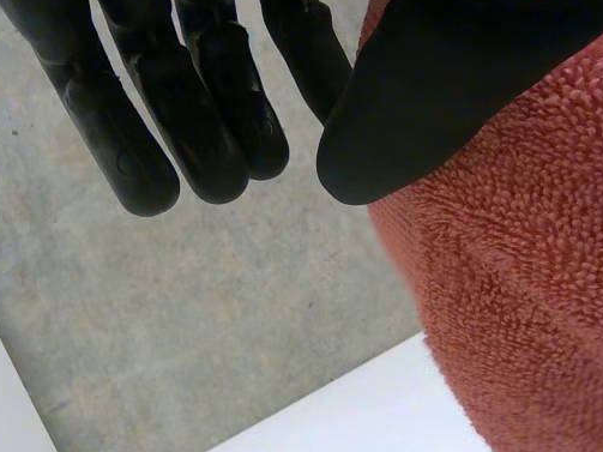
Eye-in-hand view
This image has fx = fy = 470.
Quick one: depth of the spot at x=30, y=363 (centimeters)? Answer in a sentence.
The range from the camera to the spot at x=30, y=363 is 56.7 cm.
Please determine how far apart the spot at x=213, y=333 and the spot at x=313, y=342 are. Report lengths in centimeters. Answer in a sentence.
The spot at x=213, y=333 and the spot at x=313, y=342 are 12.9 cm apart.
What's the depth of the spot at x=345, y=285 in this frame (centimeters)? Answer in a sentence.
The camera sees the spot at x=345, y=285 at a depth of 62.4 cm.
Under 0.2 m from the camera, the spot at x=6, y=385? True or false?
False
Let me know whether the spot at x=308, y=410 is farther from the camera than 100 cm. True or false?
False
